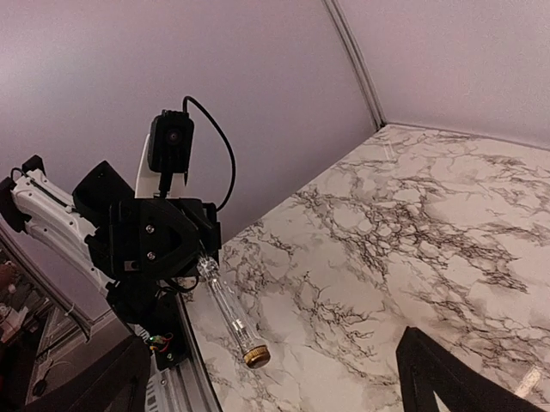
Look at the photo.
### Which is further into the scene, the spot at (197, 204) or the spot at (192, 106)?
The spot at (192, 106)

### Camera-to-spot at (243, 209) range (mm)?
~759 millimeters

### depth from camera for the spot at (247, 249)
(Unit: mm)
~620 millimeters

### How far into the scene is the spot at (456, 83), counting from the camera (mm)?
~538 millimeters

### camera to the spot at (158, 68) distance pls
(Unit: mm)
~579 millimeters

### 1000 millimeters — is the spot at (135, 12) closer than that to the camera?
Yes

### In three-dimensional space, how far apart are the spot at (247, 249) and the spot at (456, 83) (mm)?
~603 millimeters

